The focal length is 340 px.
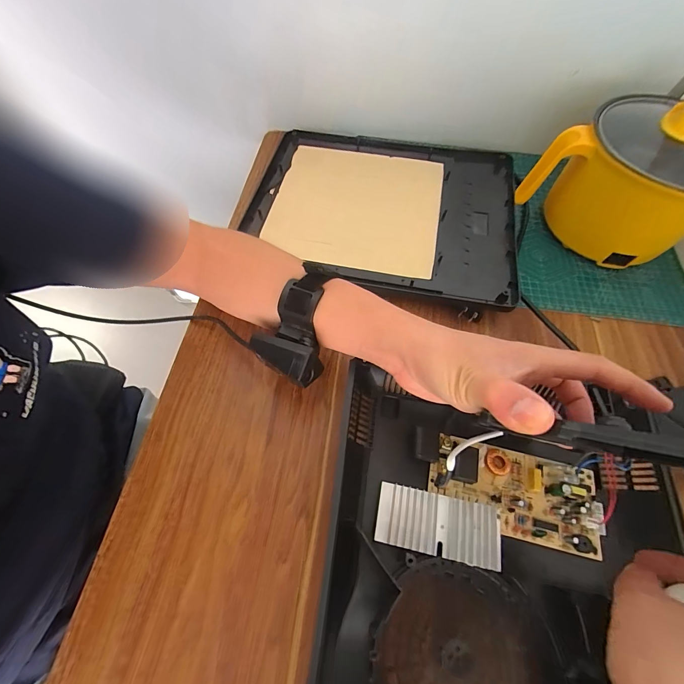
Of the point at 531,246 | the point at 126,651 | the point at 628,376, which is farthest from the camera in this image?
the point at 531,246

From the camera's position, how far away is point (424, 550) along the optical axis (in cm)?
27.9

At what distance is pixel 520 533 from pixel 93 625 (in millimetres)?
349

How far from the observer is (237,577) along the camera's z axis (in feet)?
0.935

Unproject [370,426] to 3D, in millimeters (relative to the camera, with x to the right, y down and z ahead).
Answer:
(27, 80, 331)

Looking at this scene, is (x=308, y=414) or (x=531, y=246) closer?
(x=308, y=414)

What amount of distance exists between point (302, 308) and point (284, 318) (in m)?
0.024

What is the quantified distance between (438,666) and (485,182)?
55.8cm

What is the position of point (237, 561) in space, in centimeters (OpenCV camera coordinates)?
(-8.9, 18.5, 29.0)

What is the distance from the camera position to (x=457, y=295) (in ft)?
1.312

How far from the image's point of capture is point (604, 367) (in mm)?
236

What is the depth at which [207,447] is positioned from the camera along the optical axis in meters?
0.324

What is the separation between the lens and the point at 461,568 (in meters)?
0.286

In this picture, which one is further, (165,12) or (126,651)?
(165,12)

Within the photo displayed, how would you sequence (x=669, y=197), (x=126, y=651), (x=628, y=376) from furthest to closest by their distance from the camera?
(x=669, y=197) → (x=126, y=651) → (x=628, y=376)

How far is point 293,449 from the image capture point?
0.329 m

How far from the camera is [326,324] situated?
29.2cm

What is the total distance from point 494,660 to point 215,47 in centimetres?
79.4

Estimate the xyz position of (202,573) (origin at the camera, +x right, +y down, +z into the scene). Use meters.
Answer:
(-0.117, 0.191, 0.284)

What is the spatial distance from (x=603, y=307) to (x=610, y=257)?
6.5 cm

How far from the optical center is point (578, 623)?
260 millimetres

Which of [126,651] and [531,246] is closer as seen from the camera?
[126,651]

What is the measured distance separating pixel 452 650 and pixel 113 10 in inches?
36.82
